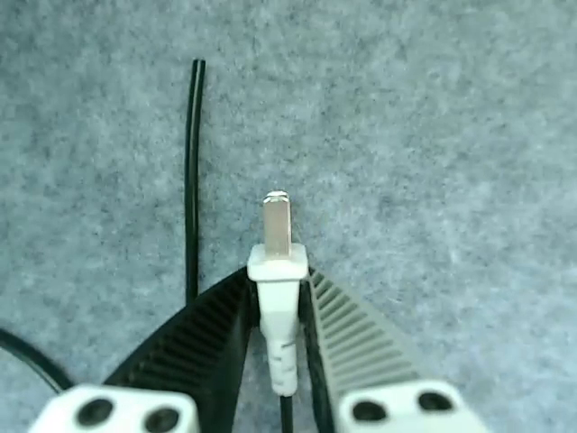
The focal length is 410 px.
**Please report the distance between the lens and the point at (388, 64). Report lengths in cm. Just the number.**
14.0

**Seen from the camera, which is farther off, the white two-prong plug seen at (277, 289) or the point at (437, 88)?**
point at (437, 88)

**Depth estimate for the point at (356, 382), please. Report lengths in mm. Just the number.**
84

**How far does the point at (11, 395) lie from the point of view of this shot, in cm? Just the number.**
16.2

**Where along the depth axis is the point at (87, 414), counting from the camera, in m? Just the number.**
0.072

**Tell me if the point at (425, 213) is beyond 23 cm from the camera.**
No.

